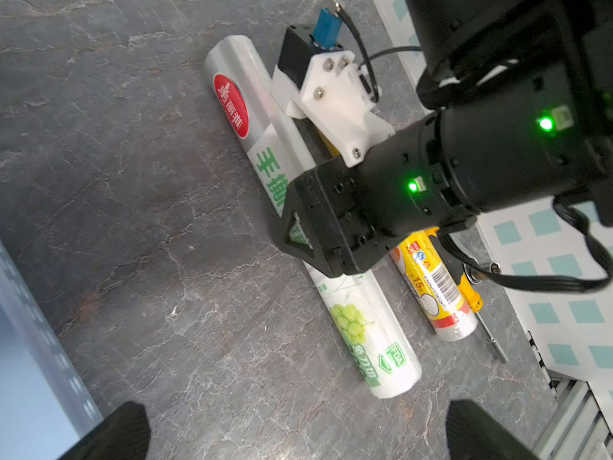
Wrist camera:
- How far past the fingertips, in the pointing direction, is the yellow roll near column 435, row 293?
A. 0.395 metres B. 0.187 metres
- B.
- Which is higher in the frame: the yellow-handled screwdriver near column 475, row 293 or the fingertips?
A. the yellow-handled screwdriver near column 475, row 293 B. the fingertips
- A.
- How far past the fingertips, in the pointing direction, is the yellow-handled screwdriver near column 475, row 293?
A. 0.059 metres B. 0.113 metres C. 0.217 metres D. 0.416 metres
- C.
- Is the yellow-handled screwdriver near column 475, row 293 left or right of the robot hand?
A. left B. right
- B.
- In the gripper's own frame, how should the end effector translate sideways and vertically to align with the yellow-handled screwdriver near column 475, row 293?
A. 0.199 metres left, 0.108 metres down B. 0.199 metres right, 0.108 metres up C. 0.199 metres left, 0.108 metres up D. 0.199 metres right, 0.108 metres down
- D.
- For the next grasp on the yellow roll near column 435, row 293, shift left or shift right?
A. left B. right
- B.
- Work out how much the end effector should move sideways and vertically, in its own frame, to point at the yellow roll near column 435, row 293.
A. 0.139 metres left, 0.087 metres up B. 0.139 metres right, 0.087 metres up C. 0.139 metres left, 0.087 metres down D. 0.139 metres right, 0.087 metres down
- D.
